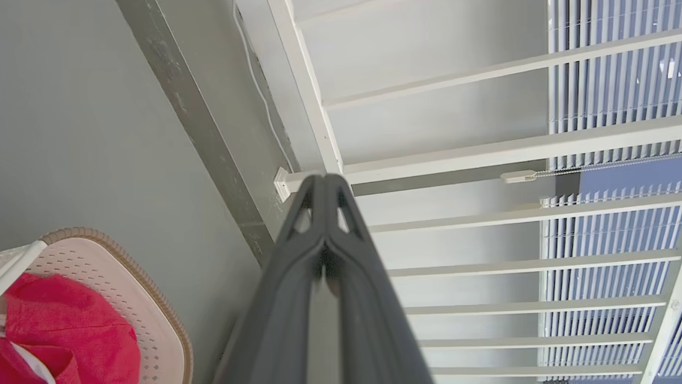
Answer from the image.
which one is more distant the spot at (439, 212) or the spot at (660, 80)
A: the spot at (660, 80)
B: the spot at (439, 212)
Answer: B
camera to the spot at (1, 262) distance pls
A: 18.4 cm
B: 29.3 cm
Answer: B
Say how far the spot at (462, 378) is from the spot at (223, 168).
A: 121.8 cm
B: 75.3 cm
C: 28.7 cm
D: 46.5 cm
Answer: A
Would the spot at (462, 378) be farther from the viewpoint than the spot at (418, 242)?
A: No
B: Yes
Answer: B
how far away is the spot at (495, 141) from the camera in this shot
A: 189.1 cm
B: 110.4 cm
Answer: B
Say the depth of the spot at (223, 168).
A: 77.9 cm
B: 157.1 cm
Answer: A
